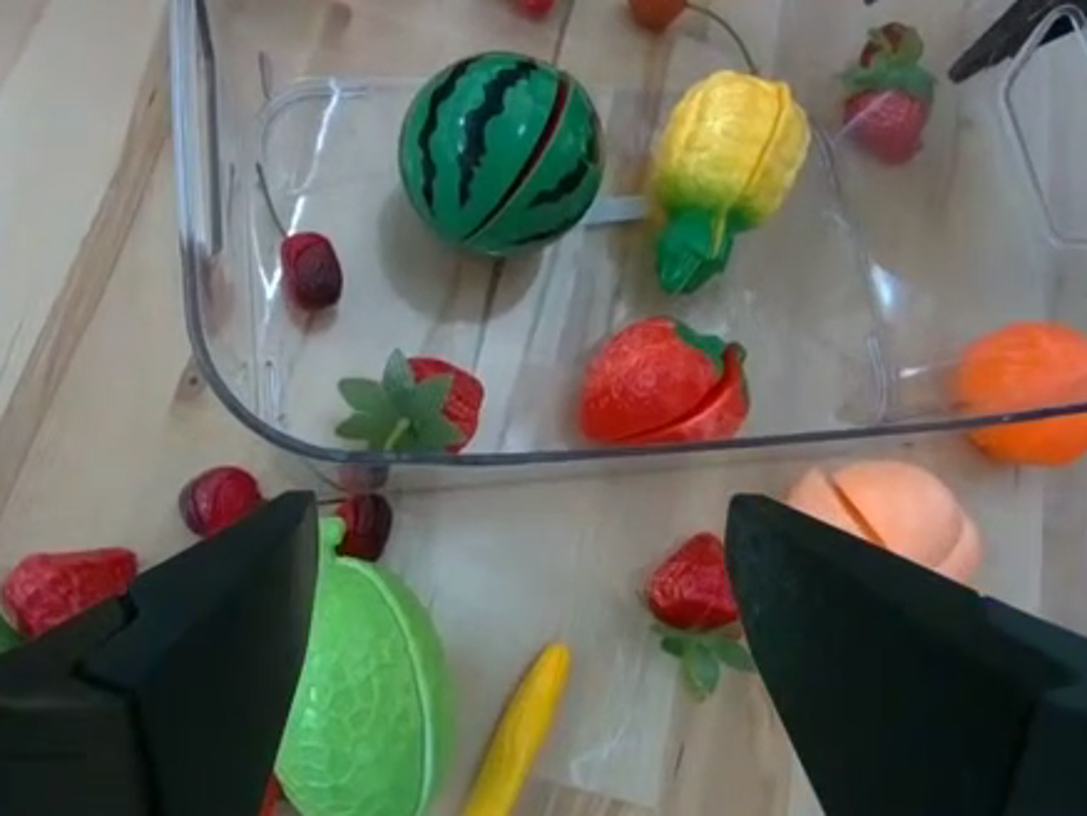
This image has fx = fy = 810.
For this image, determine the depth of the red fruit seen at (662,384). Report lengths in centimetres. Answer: I'd estimate 23.8 centimetres.
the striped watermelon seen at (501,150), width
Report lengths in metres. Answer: About 0.061 metres.
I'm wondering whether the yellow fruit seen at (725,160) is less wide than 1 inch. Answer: Nope
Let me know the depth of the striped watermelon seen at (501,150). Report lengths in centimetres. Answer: I'd say 22.6 centimetres.
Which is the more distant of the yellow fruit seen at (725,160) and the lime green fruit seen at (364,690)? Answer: I'd go with the yellow fruit.
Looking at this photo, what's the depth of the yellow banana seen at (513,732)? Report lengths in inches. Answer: 9.2 inches from the camera.
